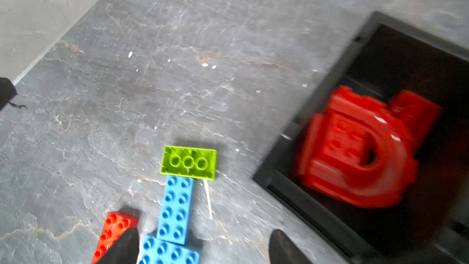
wrist-cam vertical offset from the tool axis to the black bin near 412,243 (cm) = 4.2 down
the narrow green brick near 186,161 distance from fingertips (cm) = 13.9
the blue brick near 171,259 camera distance (cm) = 20.1
tool-frame up/down offset to the blue brick near 171,259 (cm) = 11.8 down
forward reach from the gripper tips to the black bin (cm) = 2.4
the blue brick near 171,259 lateral displacement from the jaws (cm) = 3.3 to the left
